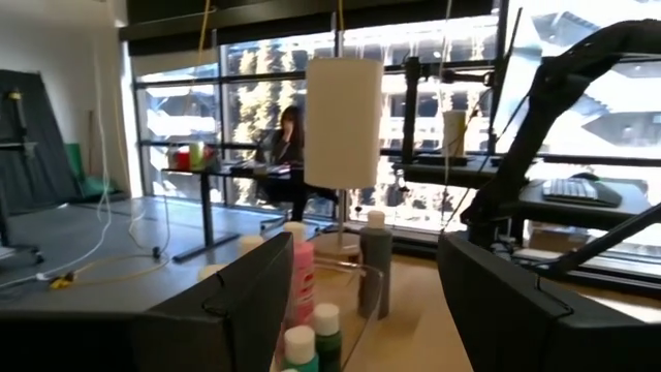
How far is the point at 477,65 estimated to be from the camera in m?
3.025

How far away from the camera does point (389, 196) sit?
3193 millimetres

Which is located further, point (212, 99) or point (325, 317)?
point (212, 99)

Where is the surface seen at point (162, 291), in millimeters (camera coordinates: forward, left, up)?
(2220, 1143, -685)

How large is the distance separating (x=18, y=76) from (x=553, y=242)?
4930 millimetres

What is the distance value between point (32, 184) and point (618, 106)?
18.333 feet

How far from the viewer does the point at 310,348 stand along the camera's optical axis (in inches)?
11.67

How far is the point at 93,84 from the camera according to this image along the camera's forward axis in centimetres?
415.5

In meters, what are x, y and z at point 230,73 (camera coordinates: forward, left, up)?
(3.867, 1.193, 1.340)

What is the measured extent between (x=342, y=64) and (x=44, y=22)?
15.811 ft

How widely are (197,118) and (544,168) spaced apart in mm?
3792

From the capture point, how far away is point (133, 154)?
446.6 cm

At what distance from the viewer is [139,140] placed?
14.824 ft

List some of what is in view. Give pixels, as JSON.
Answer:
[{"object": "person", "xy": [284, 135]}]

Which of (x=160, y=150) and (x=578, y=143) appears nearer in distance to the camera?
(x=578, y=143)

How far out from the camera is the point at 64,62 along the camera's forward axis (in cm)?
392.1

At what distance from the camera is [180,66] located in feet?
13.408

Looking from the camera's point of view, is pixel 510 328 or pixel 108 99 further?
pixel 108 99
